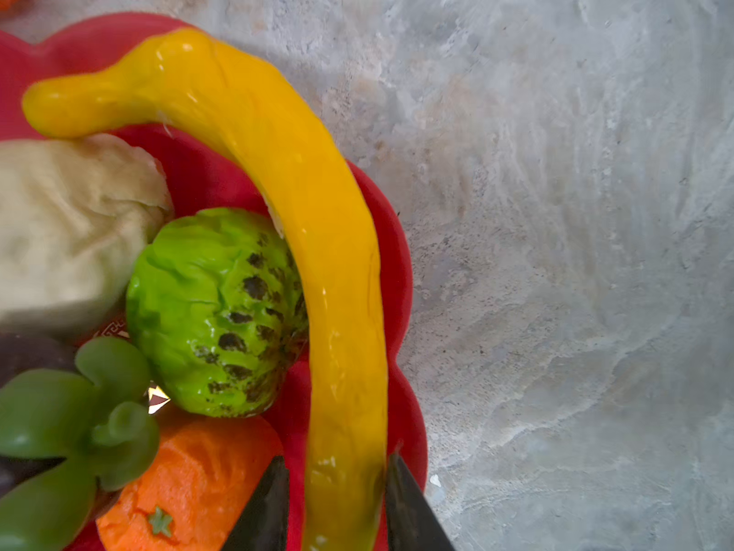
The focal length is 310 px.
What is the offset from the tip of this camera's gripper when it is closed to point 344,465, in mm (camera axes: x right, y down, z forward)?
(4, -8, -10)

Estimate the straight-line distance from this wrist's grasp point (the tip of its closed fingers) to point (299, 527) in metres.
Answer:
0.05

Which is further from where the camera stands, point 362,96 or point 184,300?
point 362,96

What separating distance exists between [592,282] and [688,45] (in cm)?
13.9

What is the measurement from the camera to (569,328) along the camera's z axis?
7.33 inches

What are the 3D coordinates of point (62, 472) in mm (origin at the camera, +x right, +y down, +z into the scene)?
(-70, 42, 62)

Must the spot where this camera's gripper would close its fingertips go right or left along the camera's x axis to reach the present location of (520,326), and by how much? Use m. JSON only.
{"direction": "right", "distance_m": 0.095}

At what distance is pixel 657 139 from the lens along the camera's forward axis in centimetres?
20.1

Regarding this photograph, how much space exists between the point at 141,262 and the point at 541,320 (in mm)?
195

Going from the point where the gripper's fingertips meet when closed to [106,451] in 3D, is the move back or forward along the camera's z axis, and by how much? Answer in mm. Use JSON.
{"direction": "back", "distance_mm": 20}

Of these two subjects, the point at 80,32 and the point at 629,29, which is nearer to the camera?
the point at 80,32

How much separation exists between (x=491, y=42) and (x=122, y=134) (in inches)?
7.45

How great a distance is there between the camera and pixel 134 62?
0.09 meters

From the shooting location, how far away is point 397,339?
0.12m

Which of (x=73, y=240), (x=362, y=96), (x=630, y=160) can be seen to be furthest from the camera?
(x=630, y=160)

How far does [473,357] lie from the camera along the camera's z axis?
0.17 m

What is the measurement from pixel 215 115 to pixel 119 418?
0.256 feet

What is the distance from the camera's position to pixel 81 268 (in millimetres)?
88

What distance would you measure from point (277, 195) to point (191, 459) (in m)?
0.09

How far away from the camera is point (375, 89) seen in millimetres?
172

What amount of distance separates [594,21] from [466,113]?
89 millimetres

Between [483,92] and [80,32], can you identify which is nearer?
[80,32]

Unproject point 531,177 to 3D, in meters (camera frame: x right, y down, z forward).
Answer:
(0.090, -0.050, 0.186)

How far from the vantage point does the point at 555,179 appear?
0.619 ft

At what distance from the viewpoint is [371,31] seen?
173mm

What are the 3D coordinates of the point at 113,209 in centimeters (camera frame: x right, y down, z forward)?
(-8.2, -2.0, 9.3)

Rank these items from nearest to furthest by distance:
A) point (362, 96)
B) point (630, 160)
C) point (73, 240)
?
1. point (73, 240)
2. point (362, 96)
3. point (630, 160)
